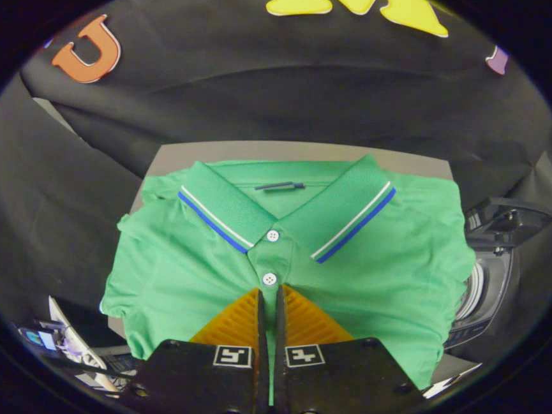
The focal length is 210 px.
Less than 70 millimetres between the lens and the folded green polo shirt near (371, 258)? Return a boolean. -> false
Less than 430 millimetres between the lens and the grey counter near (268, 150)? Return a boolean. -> true
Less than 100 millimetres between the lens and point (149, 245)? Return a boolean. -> false
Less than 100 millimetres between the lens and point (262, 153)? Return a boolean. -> false
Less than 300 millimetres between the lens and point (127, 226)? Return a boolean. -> true
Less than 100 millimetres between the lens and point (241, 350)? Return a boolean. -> true
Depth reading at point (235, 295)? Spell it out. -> one hundred forty-five millimetres
